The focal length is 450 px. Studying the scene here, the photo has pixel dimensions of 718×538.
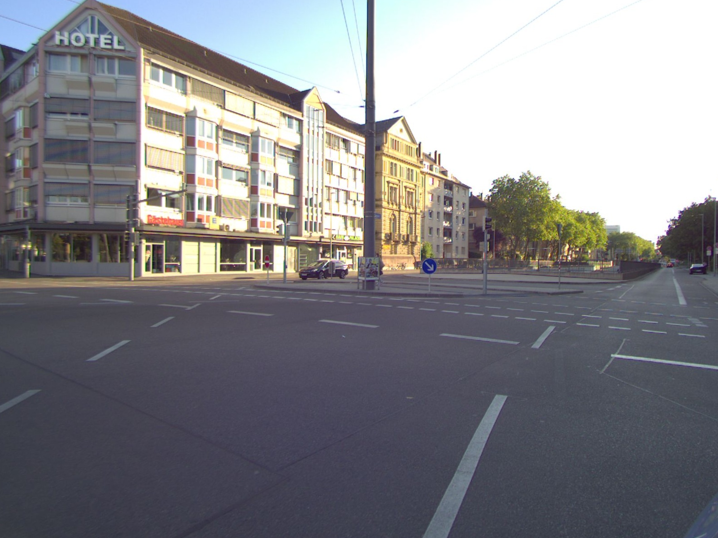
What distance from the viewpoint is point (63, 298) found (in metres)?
14.7

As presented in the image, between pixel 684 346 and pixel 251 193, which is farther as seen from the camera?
pixel 251 193

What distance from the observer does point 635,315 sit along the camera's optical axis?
1240 cm

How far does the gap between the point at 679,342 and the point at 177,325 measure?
31.9 feet

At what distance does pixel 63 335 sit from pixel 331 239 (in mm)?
43195

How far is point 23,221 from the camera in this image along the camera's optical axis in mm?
35428

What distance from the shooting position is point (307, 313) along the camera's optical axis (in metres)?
11.2

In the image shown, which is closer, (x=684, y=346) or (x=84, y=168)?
(x=684, y=346)

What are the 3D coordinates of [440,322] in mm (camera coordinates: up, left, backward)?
(-1152, -1844, -10114)

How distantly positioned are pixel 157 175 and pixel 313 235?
57.0 feet

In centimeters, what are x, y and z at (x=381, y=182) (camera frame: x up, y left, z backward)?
(1146, -305, -6187)

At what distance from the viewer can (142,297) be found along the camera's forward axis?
1513cm

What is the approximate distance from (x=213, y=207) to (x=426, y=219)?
43249mm

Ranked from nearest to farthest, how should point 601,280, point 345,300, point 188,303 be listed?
point 188,303
point 345,300
point 601,280

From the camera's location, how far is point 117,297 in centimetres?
1532

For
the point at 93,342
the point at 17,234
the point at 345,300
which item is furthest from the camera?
the point at 17,234

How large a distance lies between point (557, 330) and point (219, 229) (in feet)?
111

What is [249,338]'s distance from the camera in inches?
314

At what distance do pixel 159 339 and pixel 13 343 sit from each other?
2.18 meters

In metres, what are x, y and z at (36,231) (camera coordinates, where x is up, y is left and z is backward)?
(2.80, 24.56, -35.31)

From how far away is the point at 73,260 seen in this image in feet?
122

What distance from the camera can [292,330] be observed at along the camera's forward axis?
351 inches

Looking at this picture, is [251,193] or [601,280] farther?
[251,193]
